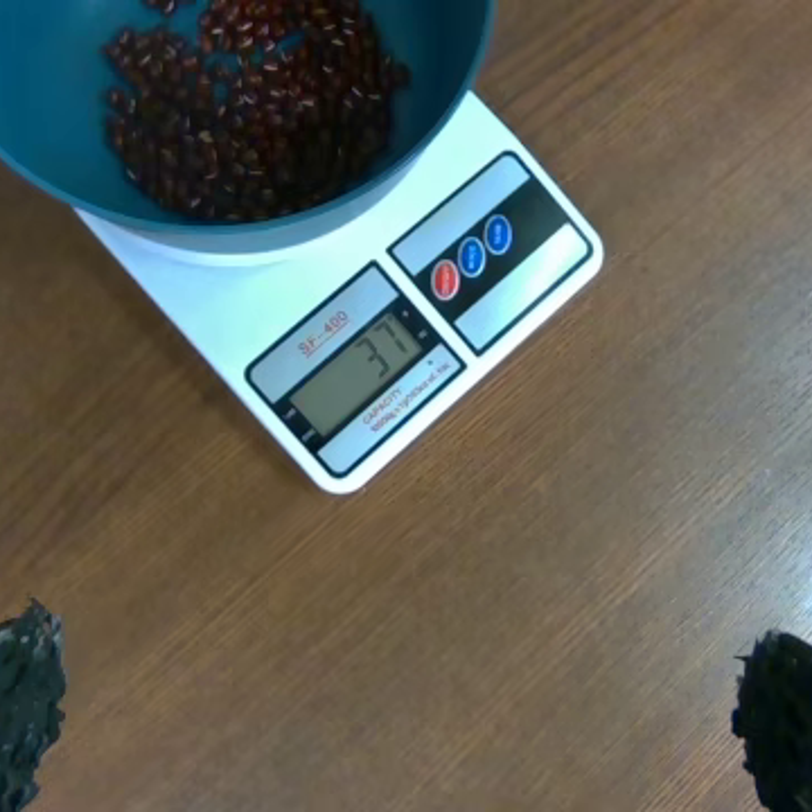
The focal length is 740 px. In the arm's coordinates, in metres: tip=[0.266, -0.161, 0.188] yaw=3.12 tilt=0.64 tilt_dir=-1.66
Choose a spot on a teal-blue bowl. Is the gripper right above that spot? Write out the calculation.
Teal-blue bowl: pixel (14, 48)
Spot straight below the gripper: (387, 583)
Offset right in the image ≈ -0.127 m
Offset up in the image ≈ 0.175 m
Image right, in the arm's axes = (cos(yaw), sin(yaw)) = (cos(3.12), sin(3.12)) = (-1.000, 0.022)
Image up, in the arm's axes = (-sin(yaw), cos(yaw)) = (-0.022, -1.000)
Move = offset right · image right + offset up · image up = -0.127 · (-1.000, 0.022) + 0.175 · (-0.022, -1.000) = (0.123, -0.178) m
Goal = tip + move = (0.266, -0.161) + (0.123, -0.178) = (0.389, -0.339) m
Distance to move = √(0.123² + (-0.178)²) = 0.216 m
Lined up (within 0.02 m)? 0.216 ≥ 0.02, so no
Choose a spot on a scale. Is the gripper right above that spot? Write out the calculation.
Scale: pixel (350, 330)
Spot straight below the gripper: (387, 583)
Offset right in the image ≈ -0.016 m
Offset up in the image ≈ 0.097 m
Image right, in the arm's axes = (cos(yaw), sin(yaw)) = (cos(3.12), sin(3.12)) = (-1.000, 0.022)
Image up, in the arm's axes = (-sin(yaw), cos(yaw)) = (-0.022, -1.000)
Move = offset right · image right + offset up · image up = -0.016 · (-1.000, 0.022) + 0.097 · (-0.022, -1.000) = (0.014, -0.097) m
Goal = tip + move = (0.266, -0.161) + (0.014, -0.097) = (0.280, -0.258) m
Distance to move = √(0.014² + (-0.097)²) = 0.098 m
Lined up (within 0.02 m)? 0.098 ≥ 0.02, so no
